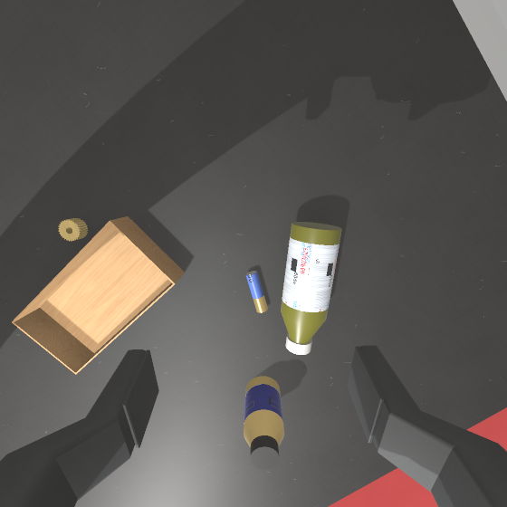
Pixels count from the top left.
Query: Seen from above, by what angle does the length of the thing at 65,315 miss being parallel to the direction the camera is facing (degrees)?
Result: 45
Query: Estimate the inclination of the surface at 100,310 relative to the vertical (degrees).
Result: 90
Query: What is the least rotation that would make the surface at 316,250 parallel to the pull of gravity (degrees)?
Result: 85
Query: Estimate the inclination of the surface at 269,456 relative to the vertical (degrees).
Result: 90
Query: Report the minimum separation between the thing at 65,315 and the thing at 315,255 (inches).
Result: 4.7
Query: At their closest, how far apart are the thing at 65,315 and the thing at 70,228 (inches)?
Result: 0.7
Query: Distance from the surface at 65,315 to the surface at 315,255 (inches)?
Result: 12.5
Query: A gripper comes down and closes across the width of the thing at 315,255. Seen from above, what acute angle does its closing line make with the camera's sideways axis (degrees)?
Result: 3
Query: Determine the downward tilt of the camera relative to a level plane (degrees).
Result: 76
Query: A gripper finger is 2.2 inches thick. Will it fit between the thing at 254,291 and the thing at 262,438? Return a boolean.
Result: True
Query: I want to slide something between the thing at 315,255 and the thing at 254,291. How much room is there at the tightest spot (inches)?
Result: 0.7
